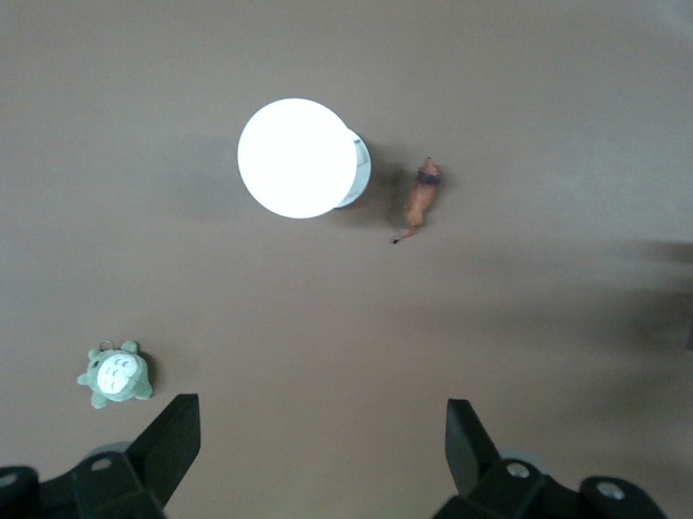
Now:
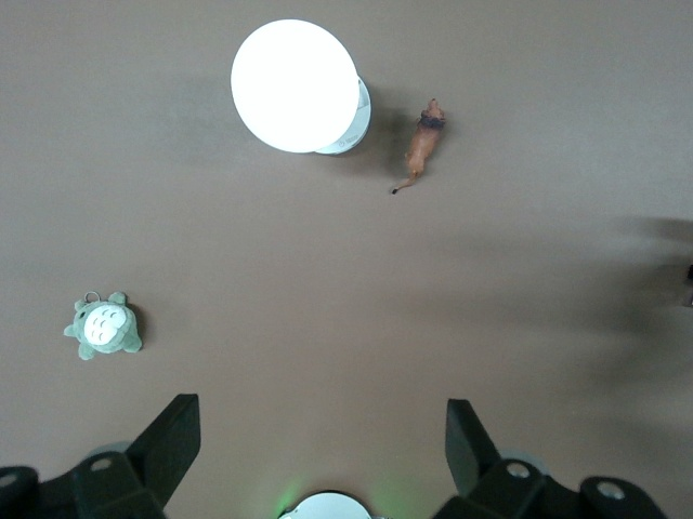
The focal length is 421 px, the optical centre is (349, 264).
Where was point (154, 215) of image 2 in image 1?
[165, 267]
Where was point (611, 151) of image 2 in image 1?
[603, 200]
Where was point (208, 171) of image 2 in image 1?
[217, 224]
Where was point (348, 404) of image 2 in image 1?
[354, 450]
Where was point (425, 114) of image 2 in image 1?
[421, 170]
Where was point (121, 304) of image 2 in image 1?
[133, 352]
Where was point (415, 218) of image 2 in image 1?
[416, 267]
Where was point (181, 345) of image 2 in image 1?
[190, 392]
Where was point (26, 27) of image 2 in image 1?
[53, 98]
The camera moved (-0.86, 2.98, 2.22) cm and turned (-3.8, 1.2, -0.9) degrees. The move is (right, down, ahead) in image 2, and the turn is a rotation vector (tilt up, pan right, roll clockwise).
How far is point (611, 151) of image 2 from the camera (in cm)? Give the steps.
Same point in image 1: (603, 200)
Lens distortion: small
Without the rotation = (603, 200) rotated by (3.8, -1.2, 0.9) degrees = (595, 176)
Disparity in y = 176 - 151 = 25 px
Pixels from centre = 176 - 264 = -88 px
Depth = (focal length · move down - pixels from centre · move ahead) / disparity = (421 · 2.98 - (-88) · 2.22) / 25 = (1254.58 - (-195.36)) / 25 = 1449.94 / 25 = 58.0 cm
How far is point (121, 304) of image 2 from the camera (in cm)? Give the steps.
Same point in image 1: (133, 352)
Lens distortion: small
Without the rotation = (133, 352) rotated by (3.8, -1.2, 0.9) degrees = (123, 321)
Disparity in y = 321 - 304 = 17 px
Pixels from centre = 321 - 264 = 57 px
Depth = (focal length · move down - pixels from centre · move ahead) / disparity = (421 · 2.98 - 57 · 2.22) / 17 = (1254.58 - 126.54) / 17 = 1128.04 / 17 = 66.4 cm
